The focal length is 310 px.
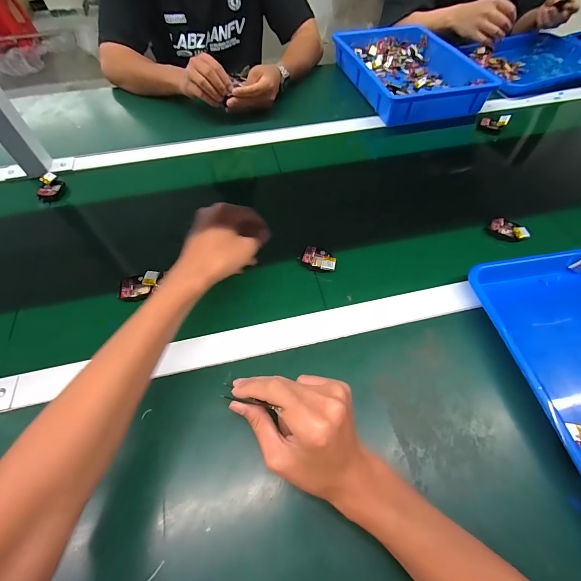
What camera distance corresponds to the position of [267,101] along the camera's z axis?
0.65 m

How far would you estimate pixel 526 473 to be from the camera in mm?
305

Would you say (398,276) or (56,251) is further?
(56,251)

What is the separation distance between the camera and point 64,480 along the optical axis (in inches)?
8.32

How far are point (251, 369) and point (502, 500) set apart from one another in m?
0.28

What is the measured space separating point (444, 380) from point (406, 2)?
1050 millimetres

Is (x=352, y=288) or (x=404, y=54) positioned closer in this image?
(x=352, y=288)

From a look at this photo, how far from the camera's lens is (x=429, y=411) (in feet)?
1.12

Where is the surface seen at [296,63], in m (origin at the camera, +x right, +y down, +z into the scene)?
(0.013, -0.515, 0.698)

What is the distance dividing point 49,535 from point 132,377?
0.351 feet

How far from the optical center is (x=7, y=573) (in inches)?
7.10

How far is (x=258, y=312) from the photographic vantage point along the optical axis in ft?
1.36

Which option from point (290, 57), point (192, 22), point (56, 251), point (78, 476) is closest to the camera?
point (78, 476)

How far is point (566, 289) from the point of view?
42.4cm

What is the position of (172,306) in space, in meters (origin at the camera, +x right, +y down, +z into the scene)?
(-0.110, 0.015, 0.286)

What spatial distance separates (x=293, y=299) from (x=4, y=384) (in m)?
0.35

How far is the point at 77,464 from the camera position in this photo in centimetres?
21.7

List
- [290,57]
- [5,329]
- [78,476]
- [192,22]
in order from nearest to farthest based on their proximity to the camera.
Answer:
[78,476]
[5,329]
[290,57]
[192,22]

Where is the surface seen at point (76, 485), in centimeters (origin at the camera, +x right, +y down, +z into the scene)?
(-15.1, 13.8, 21.7)

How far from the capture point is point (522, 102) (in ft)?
2.29

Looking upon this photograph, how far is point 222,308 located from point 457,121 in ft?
2.13

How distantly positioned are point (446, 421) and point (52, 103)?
99.3 centimetres

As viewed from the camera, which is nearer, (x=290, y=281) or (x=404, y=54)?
(x=290, y=281)
